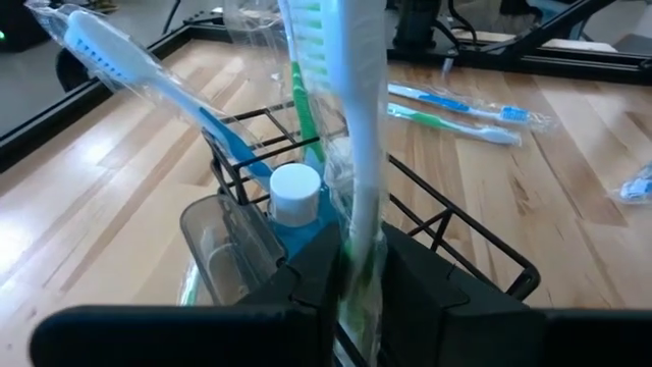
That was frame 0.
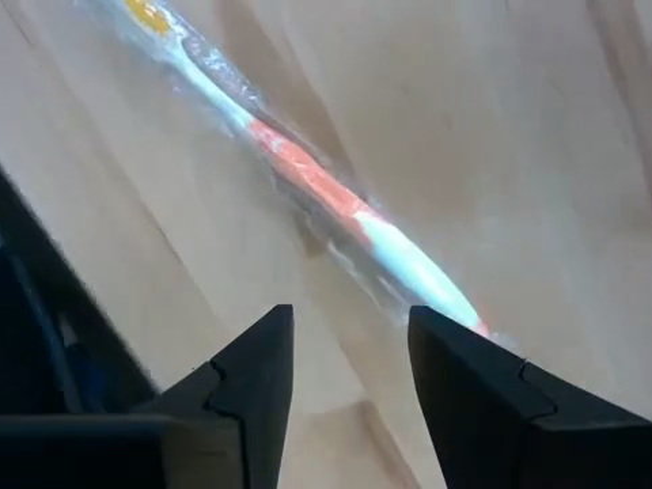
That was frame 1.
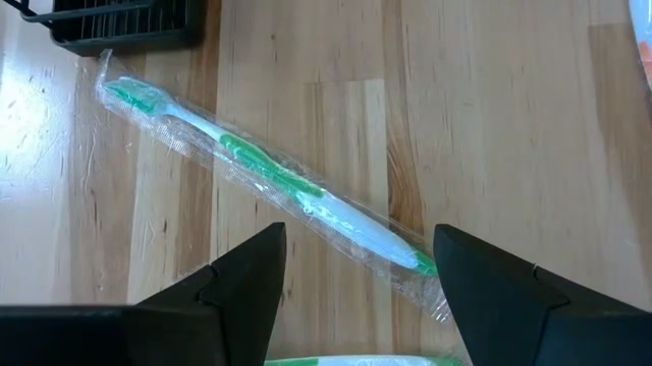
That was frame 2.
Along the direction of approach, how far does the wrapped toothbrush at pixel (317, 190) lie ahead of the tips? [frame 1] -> about 72 millimetres
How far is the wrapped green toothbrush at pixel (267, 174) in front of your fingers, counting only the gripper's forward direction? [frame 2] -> about 55 millimetres
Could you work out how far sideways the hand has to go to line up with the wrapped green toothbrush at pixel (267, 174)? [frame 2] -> 40 millimetres to the left
